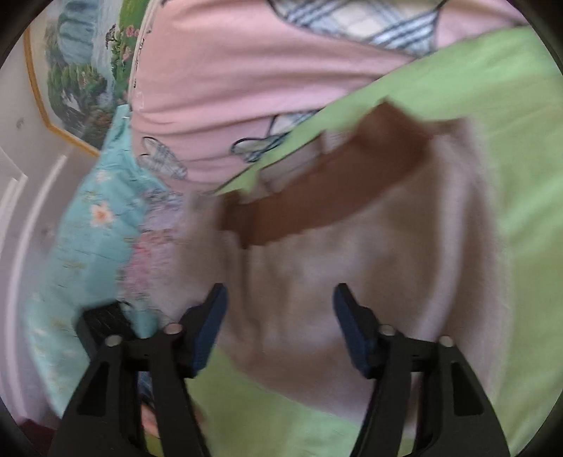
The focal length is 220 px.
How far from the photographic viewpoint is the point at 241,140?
0.37 meters

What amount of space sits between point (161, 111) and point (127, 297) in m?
0.58

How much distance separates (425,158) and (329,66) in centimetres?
17.5

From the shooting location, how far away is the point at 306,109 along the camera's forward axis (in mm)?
281

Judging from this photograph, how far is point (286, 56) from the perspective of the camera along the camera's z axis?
208 mm

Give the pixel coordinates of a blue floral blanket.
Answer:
[88,239]

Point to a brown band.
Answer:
[317,197]

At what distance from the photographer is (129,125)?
553mm

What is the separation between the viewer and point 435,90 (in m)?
0.14

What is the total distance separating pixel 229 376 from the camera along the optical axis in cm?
25.3

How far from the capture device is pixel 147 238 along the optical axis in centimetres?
59.5

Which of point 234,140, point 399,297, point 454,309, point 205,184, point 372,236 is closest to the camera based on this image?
point 454,309

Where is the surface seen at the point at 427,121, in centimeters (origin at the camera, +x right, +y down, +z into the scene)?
(13.5, -9.9, 14.2)

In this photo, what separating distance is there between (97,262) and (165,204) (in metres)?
0.32

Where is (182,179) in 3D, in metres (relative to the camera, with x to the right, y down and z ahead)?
(-0.284, -0.145, 0.569)

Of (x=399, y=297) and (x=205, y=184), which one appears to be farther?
(x=205, y=184)

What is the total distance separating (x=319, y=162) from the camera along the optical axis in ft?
0.84

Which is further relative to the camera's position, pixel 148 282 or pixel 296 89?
pixel 148 282

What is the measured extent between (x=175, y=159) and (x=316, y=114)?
1.238ft
